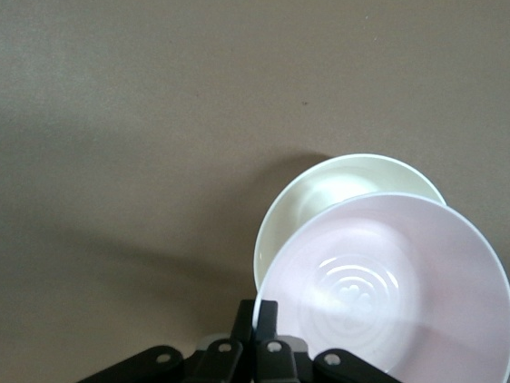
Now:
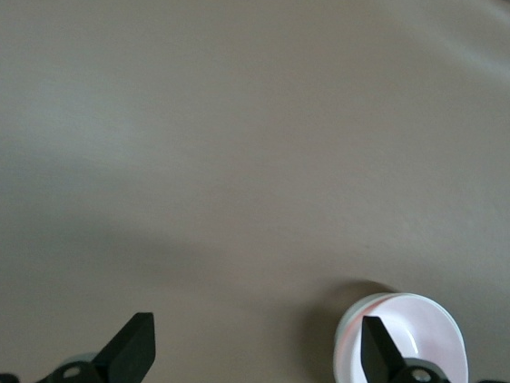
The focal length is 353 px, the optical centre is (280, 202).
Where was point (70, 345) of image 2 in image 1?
out of view
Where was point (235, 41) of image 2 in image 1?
out of view
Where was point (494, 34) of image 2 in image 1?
out of view
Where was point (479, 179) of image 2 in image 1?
[481, 3]
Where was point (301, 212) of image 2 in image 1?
[198, 39]
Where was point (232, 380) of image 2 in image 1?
[89, 308]
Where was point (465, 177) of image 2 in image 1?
out of view
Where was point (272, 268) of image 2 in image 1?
[150, 130]
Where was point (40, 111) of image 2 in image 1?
out of view
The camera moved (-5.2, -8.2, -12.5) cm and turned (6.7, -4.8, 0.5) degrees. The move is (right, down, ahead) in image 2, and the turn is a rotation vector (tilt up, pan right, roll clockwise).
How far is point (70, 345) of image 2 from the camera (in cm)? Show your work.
Same point in image 1: out of view, so can't triangulate
Depth ≈ 33.1 cm
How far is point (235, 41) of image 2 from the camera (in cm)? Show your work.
Same point in image 1: out of view, so can't triangulate
Depth ≈ 34.3 cm
